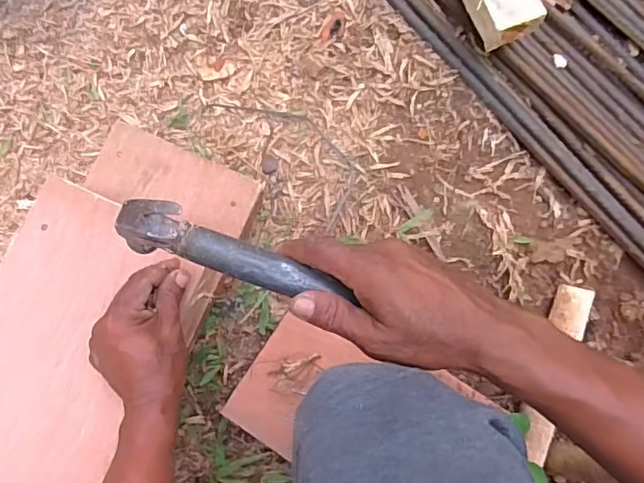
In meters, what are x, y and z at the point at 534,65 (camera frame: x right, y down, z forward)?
(0.262, -0.220, 0.716)

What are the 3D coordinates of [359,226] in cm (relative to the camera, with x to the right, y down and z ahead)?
(4.3, -1.8, 66.5)

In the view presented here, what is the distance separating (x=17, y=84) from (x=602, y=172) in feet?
2.490

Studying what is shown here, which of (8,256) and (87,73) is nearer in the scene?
(8,256)

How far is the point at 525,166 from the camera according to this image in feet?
2.344

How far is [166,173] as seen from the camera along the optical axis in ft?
1.893

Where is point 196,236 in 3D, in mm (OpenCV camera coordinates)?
(-82, -3, 334)

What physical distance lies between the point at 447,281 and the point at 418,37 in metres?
0.479

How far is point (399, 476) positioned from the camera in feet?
0.840

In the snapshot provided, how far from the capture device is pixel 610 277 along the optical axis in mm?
726

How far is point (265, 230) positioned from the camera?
653mm

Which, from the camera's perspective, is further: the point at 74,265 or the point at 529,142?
the point at 529,142

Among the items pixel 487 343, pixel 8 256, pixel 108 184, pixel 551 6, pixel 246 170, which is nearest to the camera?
pixel 487 343

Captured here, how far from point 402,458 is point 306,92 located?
532mm

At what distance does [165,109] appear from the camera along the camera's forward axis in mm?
671

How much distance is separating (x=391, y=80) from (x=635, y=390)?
19.60 inches

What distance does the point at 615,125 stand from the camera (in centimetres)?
72.5

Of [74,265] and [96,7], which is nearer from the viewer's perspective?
[74,265]

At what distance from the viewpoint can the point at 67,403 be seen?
1.493ft

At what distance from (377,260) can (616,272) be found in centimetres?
51.3

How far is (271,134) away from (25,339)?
0.380 m

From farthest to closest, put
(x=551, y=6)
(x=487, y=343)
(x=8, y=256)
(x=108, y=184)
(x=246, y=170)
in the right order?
(x=551, y=6) → (x=246, y=170) → (x=108, y=184) → (x=8, y=256) → (x=487, y=343)

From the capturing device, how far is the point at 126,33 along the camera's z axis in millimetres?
688
